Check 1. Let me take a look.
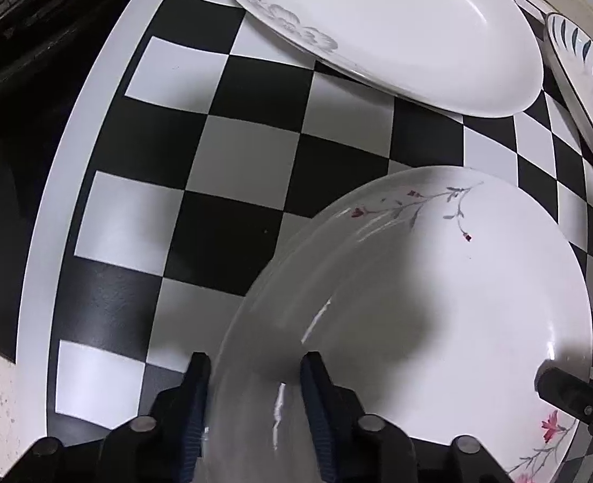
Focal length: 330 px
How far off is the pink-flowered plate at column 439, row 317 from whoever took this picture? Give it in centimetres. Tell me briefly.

Roughly 12.4 cm.

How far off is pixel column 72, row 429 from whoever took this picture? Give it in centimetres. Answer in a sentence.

It's about 9.9 cm away.

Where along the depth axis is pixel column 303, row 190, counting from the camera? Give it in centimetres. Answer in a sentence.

I'd say 12.4 cm.

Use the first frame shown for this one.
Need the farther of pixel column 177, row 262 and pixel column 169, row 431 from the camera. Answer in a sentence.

My answer is pixel column 177, row 262.

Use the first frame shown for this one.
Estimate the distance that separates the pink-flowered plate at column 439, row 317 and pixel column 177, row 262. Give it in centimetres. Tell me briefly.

Looks like 10.7 cm.

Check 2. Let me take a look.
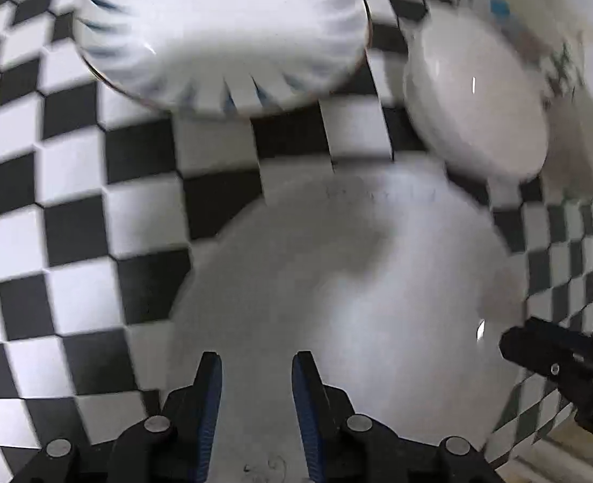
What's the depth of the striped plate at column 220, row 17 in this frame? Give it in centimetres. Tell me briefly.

Looks like 16.9 cm.

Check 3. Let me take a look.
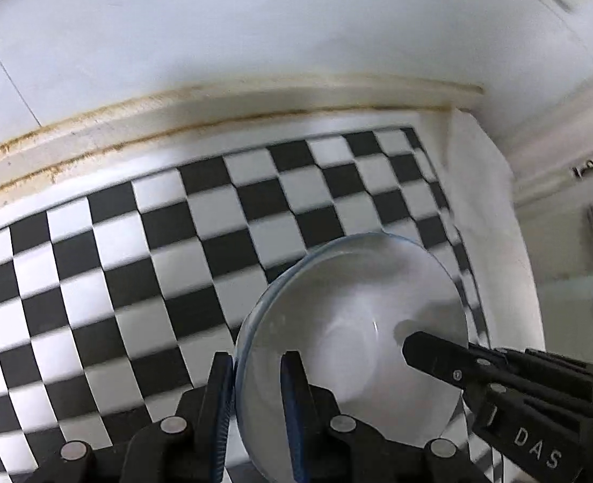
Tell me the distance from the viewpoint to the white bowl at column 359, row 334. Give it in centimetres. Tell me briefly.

Maybe 17.1 cm.

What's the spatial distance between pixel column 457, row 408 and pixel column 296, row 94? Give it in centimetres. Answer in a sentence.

They're about 37.1 cm apart.

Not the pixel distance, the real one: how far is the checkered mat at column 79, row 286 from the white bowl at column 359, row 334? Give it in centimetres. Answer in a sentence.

They're about 21.7 cm apart.

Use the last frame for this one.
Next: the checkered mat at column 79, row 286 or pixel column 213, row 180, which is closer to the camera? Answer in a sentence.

Pretty sure it's the checkered mat at column 79, row 286.

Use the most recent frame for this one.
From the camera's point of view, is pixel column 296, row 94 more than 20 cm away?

yes

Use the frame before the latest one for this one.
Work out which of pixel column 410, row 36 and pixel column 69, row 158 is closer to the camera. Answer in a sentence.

Pretty sure it's pixel column 69, row 158.

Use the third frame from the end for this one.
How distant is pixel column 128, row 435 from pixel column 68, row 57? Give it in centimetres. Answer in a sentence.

My estimate is 16.8 cm.

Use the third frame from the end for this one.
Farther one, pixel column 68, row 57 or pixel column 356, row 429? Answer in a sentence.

Pixel column 68, row 57 is deeper.

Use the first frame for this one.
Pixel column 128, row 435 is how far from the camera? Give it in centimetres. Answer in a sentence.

The depth is 6.1 cm.

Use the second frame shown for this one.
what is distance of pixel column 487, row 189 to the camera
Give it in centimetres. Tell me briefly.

Approximately 21.0 cm.

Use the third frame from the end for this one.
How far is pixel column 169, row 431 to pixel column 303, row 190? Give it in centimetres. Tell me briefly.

About 9.4 cm apart.

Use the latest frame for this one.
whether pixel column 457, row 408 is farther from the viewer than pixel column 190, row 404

yes

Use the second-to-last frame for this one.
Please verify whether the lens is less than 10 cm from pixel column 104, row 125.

no

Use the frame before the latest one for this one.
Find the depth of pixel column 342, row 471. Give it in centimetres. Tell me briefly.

Around 6.1 cm.

